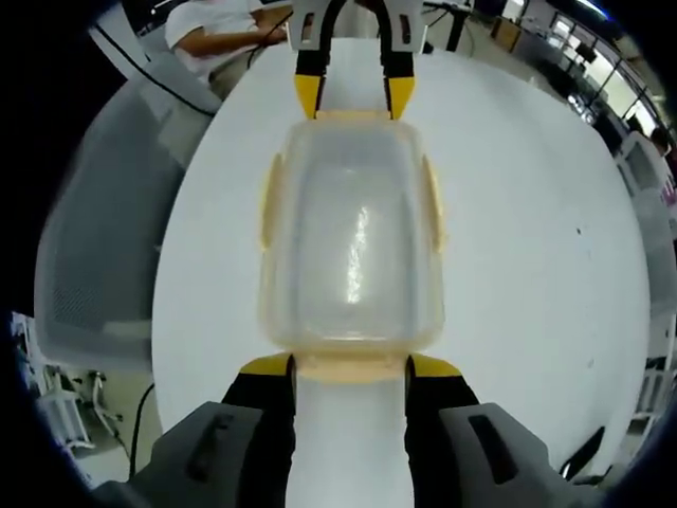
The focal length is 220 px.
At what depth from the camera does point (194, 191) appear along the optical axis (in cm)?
22.5

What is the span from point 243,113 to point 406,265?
31.4 cm

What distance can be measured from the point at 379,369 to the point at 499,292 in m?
0.155

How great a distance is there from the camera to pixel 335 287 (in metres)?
0.172

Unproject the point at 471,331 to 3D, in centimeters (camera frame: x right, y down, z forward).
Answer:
(11.4, 6.8, 17.6)

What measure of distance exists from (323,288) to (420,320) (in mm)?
83

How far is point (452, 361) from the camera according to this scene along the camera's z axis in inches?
6.69

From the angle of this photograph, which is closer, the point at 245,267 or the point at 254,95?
the point at 245,267

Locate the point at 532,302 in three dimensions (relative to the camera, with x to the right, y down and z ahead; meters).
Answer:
(0.202, 0.048, 0.179)

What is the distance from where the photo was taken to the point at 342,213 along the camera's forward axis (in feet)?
0.627

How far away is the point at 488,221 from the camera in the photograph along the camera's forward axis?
204mm

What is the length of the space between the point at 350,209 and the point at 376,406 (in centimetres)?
17.5

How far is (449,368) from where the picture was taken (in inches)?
3.32

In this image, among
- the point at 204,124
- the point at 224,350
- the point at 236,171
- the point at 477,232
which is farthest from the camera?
the point at 204,124

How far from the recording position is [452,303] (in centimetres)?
18.4

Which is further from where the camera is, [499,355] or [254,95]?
[254,95]

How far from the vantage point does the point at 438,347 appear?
0.569ft

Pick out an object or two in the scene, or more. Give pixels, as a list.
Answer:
- person (212, 32)
- side latches (271, 201)
